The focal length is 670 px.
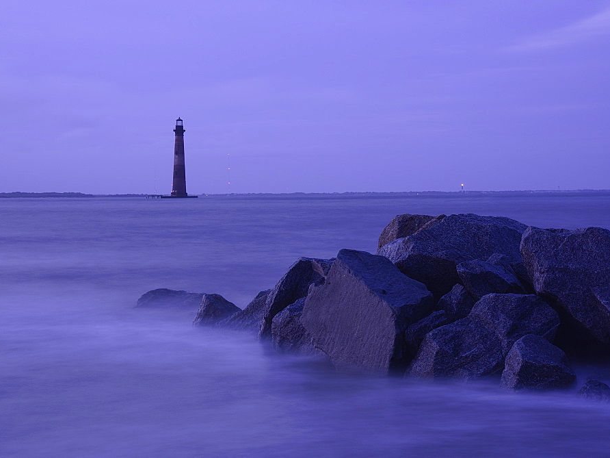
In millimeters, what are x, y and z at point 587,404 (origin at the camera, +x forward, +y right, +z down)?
(4701, 1967, 1218)

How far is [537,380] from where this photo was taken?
15.9 ft

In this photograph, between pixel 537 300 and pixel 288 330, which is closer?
pixel 537 300

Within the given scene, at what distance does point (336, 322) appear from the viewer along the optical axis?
5.52 meters

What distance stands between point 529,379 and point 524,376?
1.8 inches

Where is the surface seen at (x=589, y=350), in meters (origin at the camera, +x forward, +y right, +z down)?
(5.53, 2.33, 1.00)

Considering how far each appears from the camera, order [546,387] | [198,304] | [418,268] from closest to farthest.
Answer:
[546,387]
[418,268]
[198,304]

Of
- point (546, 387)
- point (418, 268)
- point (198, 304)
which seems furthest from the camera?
point (198, 304)

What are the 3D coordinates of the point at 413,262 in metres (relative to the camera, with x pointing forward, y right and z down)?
(6.20, 1.00, 0.31)

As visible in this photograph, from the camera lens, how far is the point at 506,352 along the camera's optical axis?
16.7 feet

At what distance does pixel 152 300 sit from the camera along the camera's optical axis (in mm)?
9155

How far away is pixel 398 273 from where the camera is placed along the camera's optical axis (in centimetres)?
575

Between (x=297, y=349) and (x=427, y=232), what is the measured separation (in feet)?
5.46

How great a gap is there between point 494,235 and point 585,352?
1531 millimetres

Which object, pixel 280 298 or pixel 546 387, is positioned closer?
pixel 546 387

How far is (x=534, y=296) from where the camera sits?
5382 millimetres

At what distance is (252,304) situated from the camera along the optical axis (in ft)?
25.0

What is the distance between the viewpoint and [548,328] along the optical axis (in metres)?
5.20

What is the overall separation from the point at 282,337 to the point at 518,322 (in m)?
2.28

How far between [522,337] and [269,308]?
268 cm

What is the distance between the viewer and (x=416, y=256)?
20.3 feet

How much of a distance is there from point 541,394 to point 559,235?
1.40 metres

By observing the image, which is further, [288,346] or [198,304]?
[198,304]
